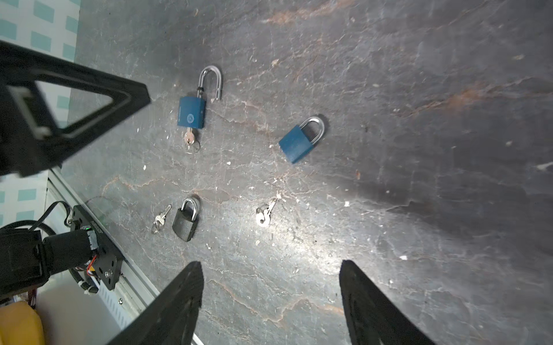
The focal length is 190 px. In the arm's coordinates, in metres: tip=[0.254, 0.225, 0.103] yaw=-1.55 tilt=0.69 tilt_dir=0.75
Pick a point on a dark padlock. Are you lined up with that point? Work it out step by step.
Dark padlock: at (185, 223)
Where the gripper would land if lowered vertically: (319, 226)
Error right in the image ≈ -0.167 m
Error up in the image ≈ -0.014 m
Image right, in the arm's axes = (cos(yaw), sin(yaw)) = (cos(-1.55), sin(-1.55)) = (0.021, -1.000)
Image up, in the arm's axes = (-sin(yaw), cos(yaw)) = (1.000, 0.021)
Move = error right · image right + error up · image up = -0.167 · (0.021, -1.000) + (-0.014) · (1.000, 0.021) = (-0.018, 0.167) m
New position = tip + move = (0.254, 0.225) + (-0.018, 0.167) = (0.236, 0.392) m
Distance to move = √((-0.018)² + 0.167²) = 0.168 m
Lined up (within 0.02 m)? 0.168 ≥ 0.02, so no
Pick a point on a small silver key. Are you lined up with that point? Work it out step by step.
Small silver key: at (160, 218)
Where the gripper would land if lowered vertically: (319, 226)
Error right in the image ≈ -0.233 m
Error up in the image ≈ -0.016 m (measured in the arm's xy plane; from this camera angle, the point appears above the landing spot)
Image right, in the arm's axes = (cos(yaw), sin(yaw)) = (cos(-1.55), sin(-1.55)) = (0.021, -1.000)
Image up, in the arm's axes = (-sin(yaw), cos(yaw)) = (1.000, 0.021)
Move = error right · image right + error up · image up = -0.233 · (0.021, -1.000) + (-0.016) · (1.000, 0.021) = (-0.021, 0.233) m
New position = tip + move = (0.254, 0.225) + (-0.021, 0.233) = (0.233, 0.458) m
Distance to move = √((-0.021)² + 0.233²) = 0.234 m
Lined up (within 0.02 m)? 0.234 ≥ 0.02, so no
